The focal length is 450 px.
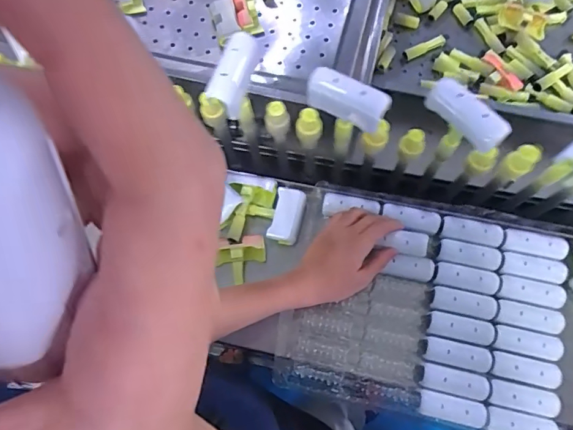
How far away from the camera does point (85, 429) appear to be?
8.4 centimetres

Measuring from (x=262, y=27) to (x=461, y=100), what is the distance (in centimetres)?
37.5

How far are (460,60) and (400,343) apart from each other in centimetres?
44.9

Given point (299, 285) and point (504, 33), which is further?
point (504, 33)

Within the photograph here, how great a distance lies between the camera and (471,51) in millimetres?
716

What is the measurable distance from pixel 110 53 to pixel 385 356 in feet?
1.786

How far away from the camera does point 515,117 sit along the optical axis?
652 mm

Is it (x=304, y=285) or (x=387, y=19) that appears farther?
(x=387, y=19)

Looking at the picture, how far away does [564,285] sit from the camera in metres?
0.585

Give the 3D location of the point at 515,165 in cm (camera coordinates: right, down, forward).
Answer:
(24.4, -5.2, 47.4)

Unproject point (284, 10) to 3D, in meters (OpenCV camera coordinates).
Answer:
(-0.002, -0.322, 0.702)

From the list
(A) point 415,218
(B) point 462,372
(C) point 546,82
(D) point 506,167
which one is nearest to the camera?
(D) point 506,167

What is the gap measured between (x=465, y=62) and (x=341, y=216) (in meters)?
0.342

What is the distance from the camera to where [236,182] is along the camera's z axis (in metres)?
0.623

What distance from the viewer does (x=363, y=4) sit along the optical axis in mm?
686

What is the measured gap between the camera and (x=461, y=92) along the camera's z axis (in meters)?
0.398

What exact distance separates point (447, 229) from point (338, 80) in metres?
0.293

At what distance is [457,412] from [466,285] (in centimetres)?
15.2

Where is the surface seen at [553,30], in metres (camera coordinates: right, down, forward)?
(0.434, -0.299, 0.723)

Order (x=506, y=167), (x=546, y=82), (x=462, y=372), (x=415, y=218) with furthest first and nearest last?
(x=546, y=82)
(x=415, y=218)
(x=462, y=372)
(x=506, y=167)

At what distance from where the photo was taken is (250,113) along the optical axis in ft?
1.669

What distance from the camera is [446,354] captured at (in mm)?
549
